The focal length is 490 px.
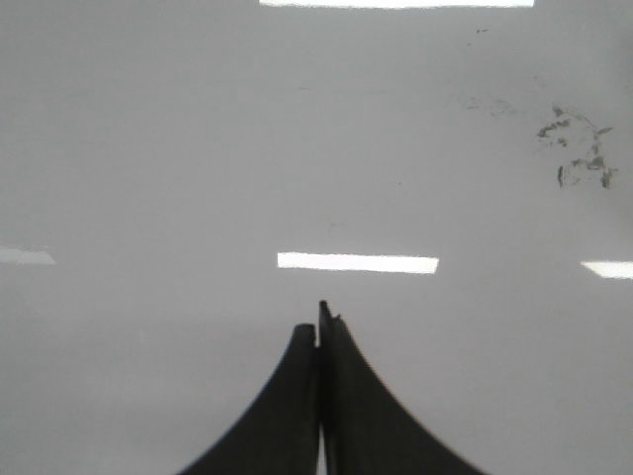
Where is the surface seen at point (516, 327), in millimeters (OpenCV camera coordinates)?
(135, 67, 325)

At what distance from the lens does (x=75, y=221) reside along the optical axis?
34.2cm

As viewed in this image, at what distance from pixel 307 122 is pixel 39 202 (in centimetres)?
19.6

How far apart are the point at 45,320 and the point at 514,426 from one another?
0.320 m

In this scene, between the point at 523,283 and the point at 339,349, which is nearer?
the point at 339,349

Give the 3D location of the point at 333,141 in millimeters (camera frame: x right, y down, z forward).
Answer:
(14, -60, 344)

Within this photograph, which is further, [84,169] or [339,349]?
[84,169]

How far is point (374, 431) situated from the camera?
0.070m

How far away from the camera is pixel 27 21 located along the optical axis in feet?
1.176

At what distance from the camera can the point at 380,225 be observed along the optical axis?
33.6 cm

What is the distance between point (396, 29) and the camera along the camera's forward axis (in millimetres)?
353

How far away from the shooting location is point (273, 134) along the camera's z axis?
346 millimetres

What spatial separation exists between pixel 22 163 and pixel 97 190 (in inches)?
2.27

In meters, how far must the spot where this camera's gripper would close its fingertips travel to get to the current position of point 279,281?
0.218

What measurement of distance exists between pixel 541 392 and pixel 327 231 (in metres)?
0.174

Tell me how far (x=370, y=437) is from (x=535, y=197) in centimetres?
30.8

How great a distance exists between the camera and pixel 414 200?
337 millimetres

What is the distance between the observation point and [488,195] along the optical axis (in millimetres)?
337

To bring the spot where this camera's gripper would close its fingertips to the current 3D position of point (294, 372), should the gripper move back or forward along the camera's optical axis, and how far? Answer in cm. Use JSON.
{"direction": "back", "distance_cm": 2.8}

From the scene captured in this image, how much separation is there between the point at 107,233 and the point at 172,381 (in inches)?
4.38

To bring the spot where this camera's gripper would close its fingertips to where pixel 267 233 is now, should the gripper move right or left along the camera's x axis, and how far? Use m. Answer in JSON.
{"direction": "left", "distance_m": 0.035}

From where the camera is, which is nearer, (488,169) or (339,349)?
(339,349)

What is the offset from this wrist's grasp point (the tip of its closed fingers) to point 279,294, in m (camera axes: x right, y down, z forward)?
(-0.026, 0.015, 0.215)

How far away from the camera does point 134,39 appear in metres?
0.356

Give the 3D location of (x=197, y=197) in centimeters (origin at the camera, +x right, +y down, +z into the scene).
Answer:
(-8.1, -2.0, 34.2)
